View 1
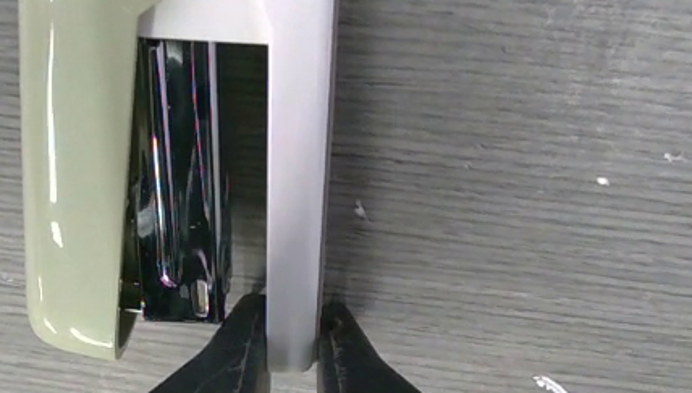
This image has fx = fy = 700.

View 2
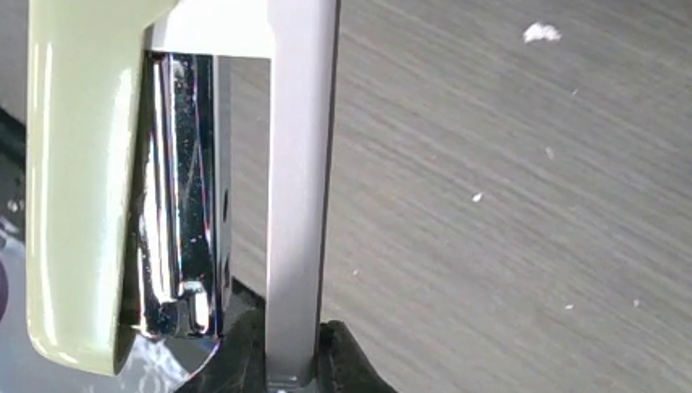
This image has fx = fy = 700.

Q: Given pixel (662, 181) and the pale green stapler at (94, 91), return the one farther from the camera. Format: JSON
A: {"result": "pixel (662, 181)"}
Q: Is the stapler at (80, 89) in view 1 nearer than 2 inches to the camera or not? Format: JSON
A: {"result": false}
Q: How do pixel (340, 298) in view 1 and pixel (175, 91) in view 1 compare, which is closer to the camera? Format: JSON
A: {"result": "pixel (175, 91) in view 1"}
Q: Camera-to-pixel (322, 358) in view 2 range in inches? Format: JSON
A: {"result_in": 4.6}
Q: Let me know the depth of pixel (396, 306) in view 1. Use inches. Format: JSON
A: {"result_in": 5.8}
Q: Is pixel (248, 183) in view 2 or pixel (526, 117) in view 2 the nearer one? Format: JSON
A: {"result": "pixel (526, 117) in view 2"}
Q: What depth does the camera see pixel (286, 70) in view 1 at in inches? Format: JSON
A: {"result_in": 3.8}
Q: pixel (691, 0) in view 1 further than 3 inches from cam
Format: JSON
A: {"result": true}
